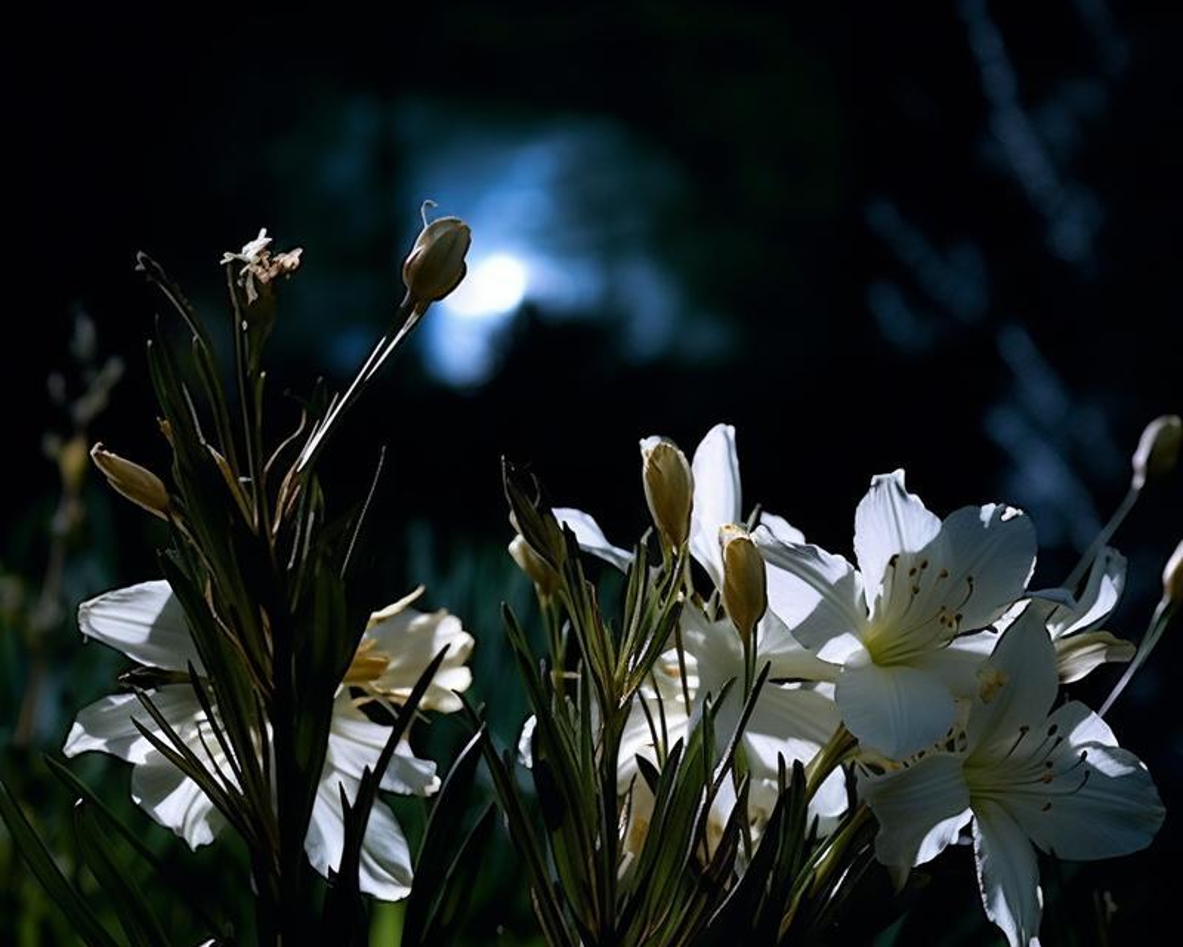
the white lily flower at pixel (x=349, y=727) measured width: 10.9 centimetres.
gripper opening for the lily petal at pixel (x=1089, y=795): 4.4 centimetres.
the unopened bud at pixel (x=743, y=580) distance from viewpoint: 68.5 centimetres.
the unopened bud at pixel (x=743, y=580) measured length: 3.4 centimetres.
